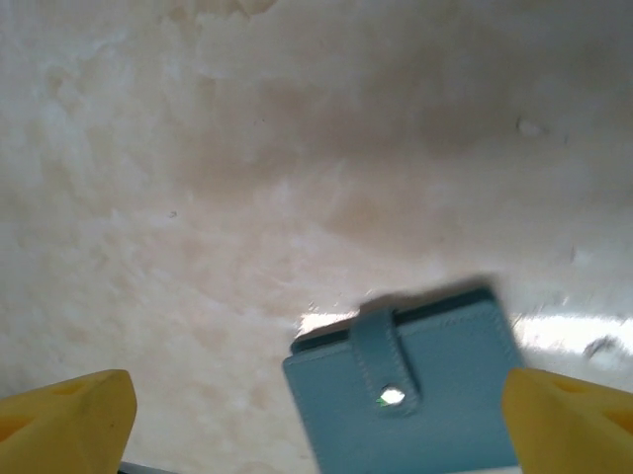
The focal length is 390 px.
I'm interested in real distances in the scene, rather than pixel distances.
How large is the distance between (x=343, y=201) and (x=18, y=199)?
0.233 metres

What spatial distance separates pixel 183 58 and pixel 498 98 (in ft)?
0.494

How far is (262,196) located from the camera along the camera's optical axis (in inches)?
7.72

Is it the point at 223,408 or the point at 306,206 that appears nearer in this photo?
the point at 306,206

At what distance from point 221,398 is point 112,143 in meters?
0.164

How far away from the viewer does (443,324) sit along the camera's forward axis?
162mm

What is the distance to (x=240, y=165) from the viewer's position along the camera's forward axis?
0.197 m

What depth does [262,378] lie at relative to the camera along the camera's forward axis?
0.722 feet

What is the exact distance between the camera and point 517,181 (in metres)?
0.154

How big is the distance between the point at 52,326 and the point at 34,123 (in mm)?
141

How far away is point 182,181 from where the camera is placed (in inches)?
8.34

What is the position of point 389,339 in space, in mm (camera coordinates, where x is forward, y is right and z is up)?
(169, 31, -43)

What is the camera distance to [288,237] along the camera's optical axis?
0.196m

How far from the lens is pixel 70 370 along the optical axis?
0.923 ft

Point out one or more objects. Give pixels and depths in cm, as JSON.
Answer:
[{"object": "card holder", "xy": [415, 395], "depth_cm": 16.8}]

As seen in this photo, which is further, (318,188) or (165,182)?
(165,182)

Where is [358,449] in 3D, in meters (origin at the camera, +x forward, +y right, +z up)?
(0.185, 0.020, -0.100)

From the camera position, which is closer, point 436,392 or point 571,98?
point 571,98
